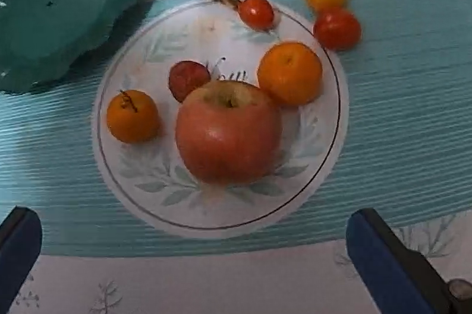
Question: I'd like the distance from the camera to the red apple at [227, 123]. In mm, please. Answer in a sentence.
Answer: The z-distance from the camera to the red apple at [227, 123] is 210 mm.

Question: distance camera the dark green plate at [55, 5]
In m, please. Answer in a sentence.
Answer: From the lens, the dark green plate at [55, 5] is about 0.370 m away.

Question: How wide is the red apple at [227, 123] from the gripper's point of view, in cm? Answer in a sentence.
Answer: For the red apple at [227, 123], the width is 6.5 cm.

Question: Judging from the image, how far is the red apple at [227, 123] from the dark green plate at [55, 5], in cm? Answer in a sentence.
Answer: The distance of the red apple at [227, 123] from the dark green plate at [55, 5] is about 26.4 cm.

